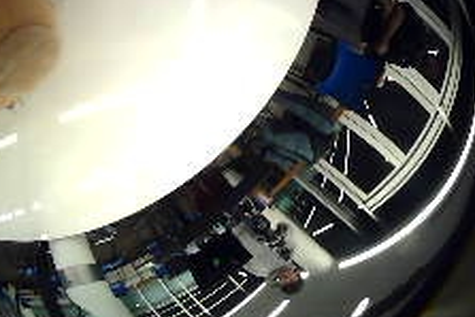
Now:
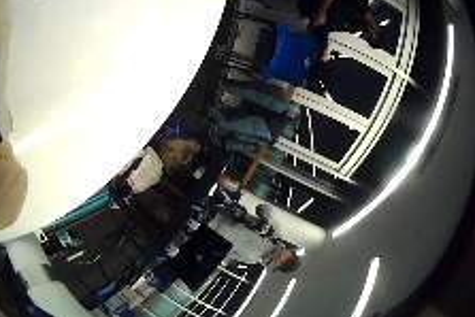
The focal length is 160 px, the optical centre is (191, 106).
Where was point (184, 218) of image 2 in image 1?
[211, 220]
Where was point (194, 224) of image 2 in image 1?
[221, 229]
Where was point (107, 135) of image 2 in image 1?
[185, 157]
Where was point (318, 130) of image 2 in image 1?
[356, 157]
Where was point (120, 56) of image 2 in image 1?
[218, 88]
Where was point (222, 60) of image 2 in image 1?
hidden
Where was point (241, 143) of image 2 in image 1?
[280, 157]
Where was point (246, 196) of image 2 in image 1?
[269, 209]
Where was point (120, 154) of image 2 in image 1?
[188, 171]
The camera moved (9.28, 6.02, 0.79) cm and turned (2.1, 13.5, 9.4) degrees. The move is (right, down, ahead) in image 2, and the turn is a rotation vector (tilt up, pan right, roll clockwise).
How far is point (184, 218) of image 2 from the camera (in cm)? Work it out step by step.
Match in image 1: (211, 220)
Lens distortion: too large to triangulate
Depth ≈ 87.2 cm
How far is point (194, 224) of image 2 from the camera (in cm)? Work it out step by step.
Match in image 1: (221, 229)
Lens distortion: too large to triangulate
Depth ≈ 86.2 cm
